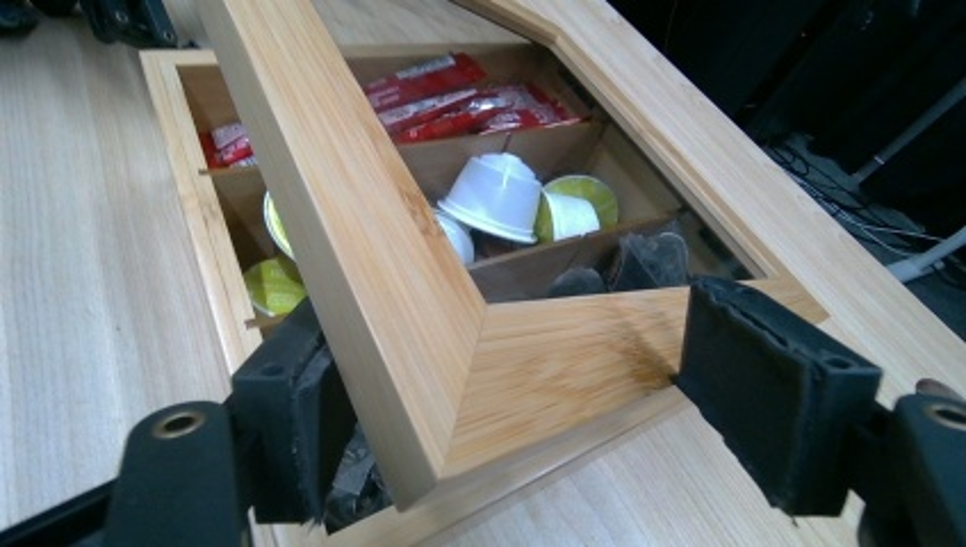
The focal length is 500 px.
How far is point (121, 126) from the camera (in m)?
0.280
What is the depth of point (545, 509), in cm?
21.9
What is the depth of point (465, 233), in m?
0.231
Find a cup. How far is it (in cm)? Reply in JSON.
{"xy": [490, 199], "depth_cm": 22.8}
